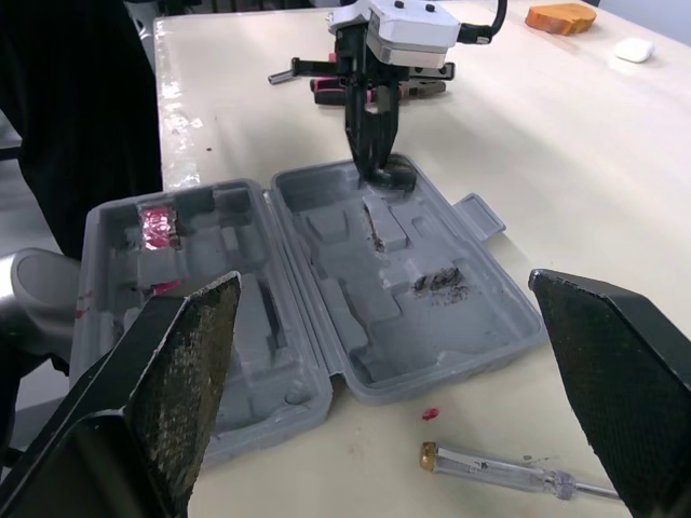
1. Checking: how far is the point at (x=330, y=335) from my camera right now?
0.229 m
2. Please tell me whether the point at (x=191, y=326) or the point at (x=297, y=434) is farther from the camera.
the point at (x=297, y=434)
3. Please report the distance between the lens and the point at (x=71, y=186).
0.786 m
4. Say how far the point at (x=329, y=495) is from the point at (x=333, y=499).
0.002 m
